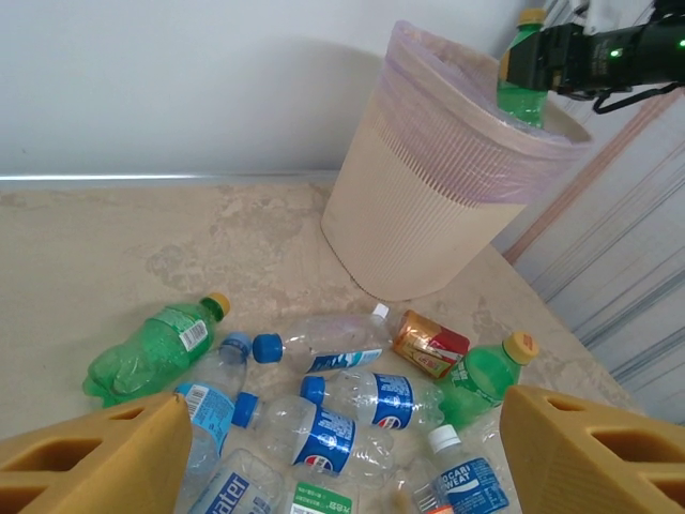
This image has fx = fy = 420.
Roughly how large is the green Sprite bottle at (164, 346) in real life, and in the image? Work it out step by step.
Actual size ~ 15.9 cm
Edges: (98, 396), (227, 299)
Size in the image = sqrt((227 - 98)**2 + (396 - 299)**2) = 161 px
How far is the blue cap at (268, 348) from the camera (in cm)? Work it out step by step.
Actual size ~ 3.0 cm
Edges: (253, 348), (282, 348)
Size in the image = 282 - 253 = 29 px
Depth = focal length * actual size / size in the image = 420 * 3.0 / 29 = 43.4 cm
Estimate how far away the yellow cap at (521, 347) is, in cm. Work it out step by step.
Actual size ~ 2.9 cm
Edges: (510, 336), (532, 358)
Size in the image = sqrt((532 - 510)**2 + (358 - 336)**2) = 31 px
Depth = focal length * actual size / size in the image = 420 * 2.9 / 31 = 39.3 cm
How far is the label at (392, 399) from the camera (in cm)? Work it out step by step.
Actual size ~ 5.2 cm
Edges: (392, 427), (393, 376)
Size in the image = sqrt((393 - 392)**2 + (427 - 376)**2) = 51 px
Depth = focal length * actual size / size in the image = 420 * 5.2 / 51 = 42.8 cm
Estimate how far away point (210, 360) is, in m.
0.39
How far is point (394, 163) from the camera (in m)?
0.50
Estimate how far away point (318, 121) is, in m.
0.79
